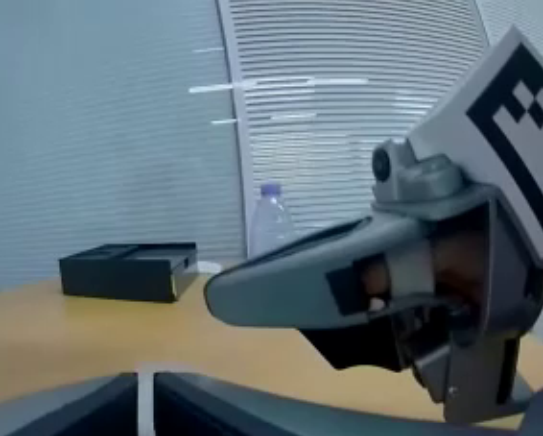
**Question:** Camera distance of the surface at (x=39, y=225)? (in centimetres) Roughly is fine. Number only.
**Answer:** 74

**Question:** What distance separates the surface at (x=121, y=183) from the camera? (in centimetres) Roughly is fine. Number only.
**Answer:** 80

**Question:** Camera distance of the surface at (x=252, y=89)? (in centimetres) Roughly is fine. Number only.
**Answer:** 88

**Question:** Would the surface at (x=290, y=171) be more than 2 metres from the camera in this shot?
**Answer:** No

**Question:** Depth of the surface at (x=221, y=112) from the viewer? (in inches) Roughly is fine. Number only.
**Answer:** 34

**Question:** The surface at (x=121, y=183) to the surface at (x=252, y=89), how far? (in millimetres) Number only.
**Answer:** 501

